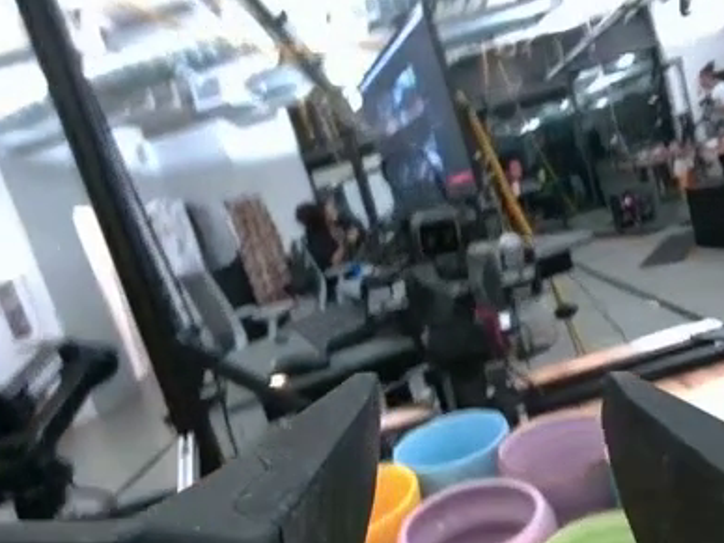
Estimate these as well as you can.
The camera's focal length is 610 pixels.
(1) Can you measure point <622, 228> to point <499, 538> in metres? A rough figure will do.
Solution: 5.3
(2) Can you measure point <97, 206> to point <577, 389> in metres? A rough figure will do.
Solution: 0.7
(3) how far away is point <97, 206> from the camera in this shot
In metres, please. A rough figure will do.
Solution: 0.8
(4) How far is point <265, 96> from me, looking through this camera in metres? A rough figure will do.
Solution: 4.5
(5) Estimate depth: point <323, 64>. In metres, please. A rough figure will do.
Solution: 4.4
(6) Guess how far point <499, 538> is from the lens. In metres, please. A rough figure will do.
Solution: 0.3
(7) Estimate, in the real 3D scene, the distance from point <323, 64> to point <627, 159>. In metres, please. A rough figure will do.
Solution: 2.7
